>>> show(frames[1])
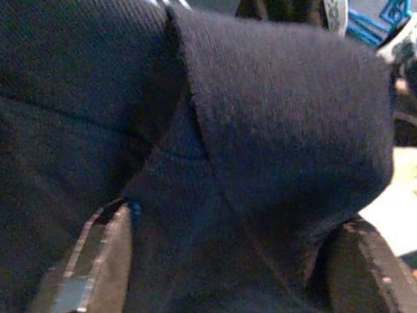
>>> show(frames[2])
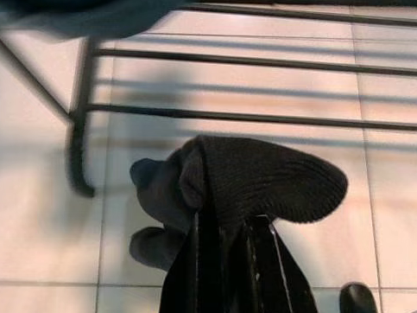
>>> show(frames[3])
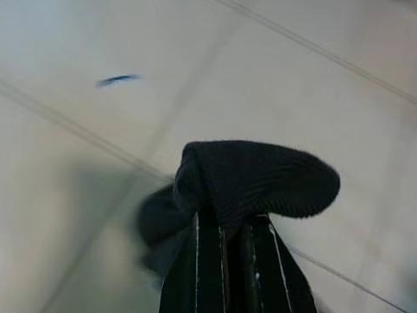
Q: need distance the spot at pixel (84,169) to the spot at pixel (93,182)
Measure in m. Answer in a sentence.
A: The distance separating the spot at pixel (84,169) and the spot at pixel (93,182) is roughly 0.037 m.
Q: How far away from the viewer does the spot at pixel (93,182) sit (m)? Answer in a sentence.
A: The distance between the lens and the spot at pixel (93,182) is 0.795 m.
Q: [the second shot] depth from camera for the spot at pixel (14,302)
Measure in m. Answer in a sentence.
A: The camera sees the spot at pixel (14,302) at a depth of 0.683 m.
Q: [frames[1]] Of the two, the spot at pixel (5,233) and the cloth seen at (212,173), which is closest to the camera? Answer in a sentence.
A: Of the spot at pixel (5,233) and the cloth seen at (212,173), the one in front from the camera's view is the cloth seen at (212,173).
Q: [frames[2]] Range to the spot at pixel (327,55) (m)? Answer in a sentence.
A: The estimated depth of the spot at pixel (327,55) from the camera is 0.796 m.
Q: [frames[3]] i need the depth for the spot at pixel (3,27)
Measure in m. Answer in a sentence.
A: From where the picture was taken, the spot at pixel (3,27) is about 0.899 m away.
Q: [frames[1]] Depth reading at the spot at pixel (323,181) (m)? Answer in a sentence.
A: The camera sees the spot at pixel (323,181) at a depth of 0.085 m.
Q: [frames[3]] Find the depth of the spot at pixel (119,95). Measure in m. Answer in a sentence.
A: The camera sees the spot at pixel (119,95) at a depth of 0.873 m.
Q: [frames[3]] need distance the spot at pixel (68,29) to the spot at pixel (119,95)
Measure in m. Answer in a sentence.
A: The distance of the spot at pixel (68,29) from the spot at pixel (119,95) is about 0.234 m.
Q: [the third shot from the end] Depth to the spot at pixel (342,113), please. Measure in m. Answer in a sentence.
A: The camera is separated from the spot at pixel (342,113) by 0.084 m.
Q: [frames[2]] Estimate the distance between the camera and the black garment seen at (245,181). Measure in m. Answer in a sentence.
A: The z-distance from the camera to the black garment seen at (245,181) is 0.092 m.
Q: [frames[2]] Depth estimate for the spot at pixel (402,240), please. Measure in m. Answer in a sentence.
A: The depth of the spot at pixel (402,240) is 0.696 m.
